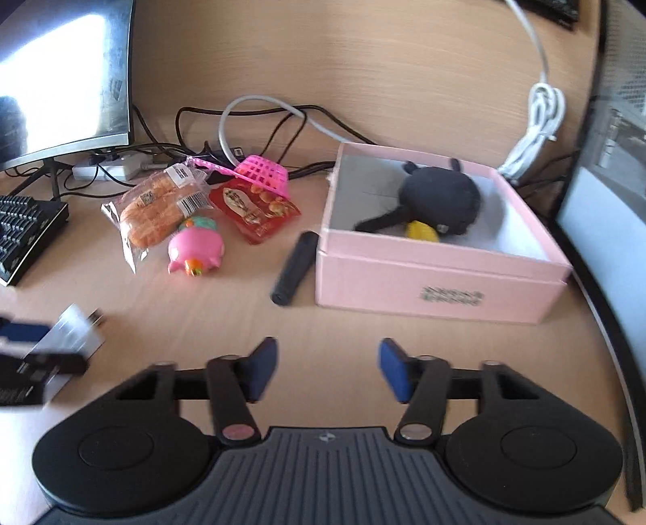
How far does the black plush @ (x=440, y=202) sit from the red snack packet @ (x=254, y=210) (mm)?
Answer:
185 mm
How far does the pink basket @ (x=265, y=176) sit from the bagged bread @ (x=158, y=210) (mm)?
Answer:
117 mm
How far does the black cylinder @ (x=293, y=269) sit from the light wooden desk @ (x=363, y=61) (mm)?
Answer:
283 mm
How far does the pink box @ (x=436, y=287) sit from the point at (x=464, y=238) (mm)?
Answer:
126 mm
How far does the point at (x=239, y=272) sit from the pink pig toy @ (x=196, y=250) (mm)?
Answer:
42 mm
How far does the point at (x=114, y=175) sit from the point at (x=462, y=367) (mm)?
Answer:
541 mm
